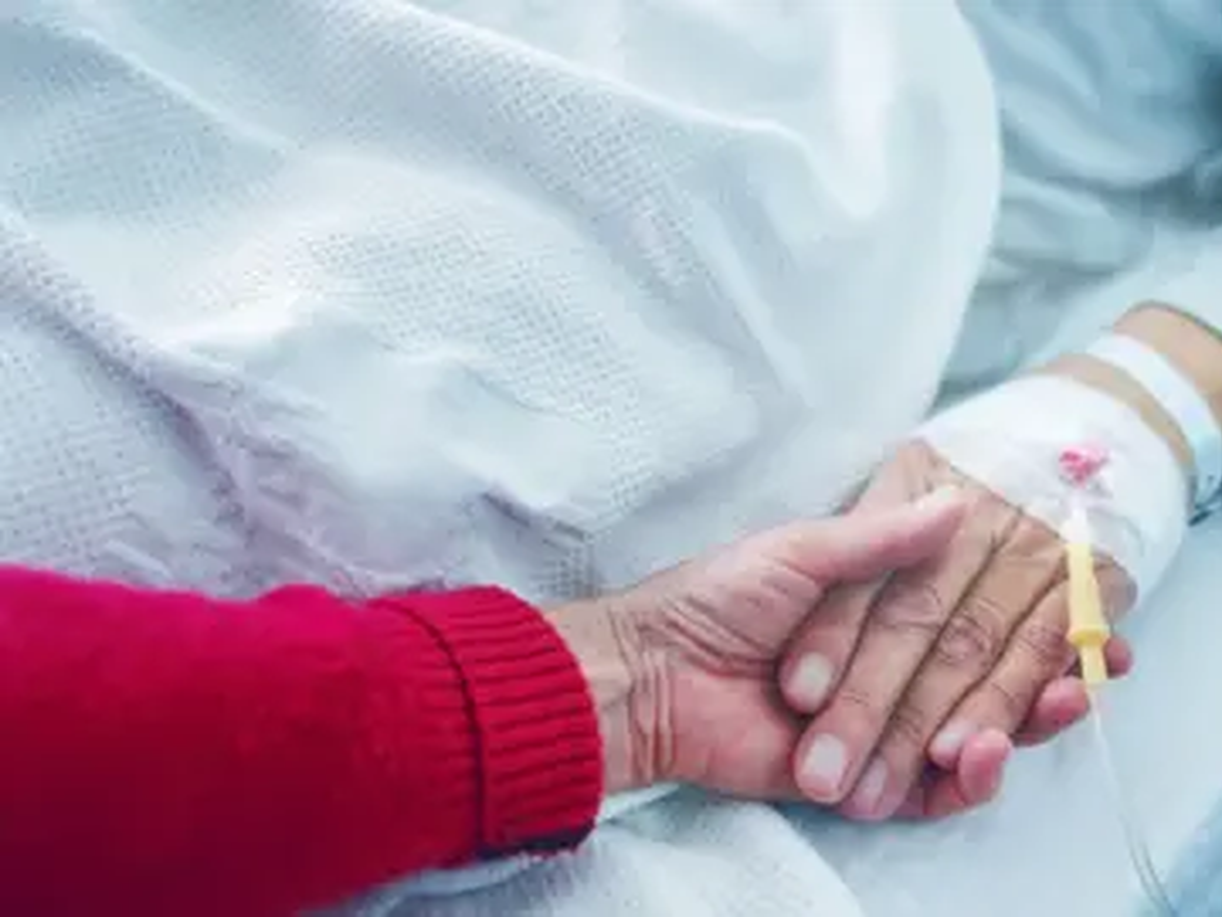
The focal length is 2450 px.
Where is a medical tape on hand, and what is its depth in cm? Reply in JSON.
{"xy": [1033, 477], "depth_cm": 89.9}
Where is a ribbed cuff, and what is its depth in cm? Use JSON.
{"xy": [521, 718], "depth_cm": 75.2}
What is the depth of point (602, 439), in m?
0.816
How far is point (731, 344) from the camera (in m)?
0.864
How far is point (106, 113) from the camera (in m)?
0.797
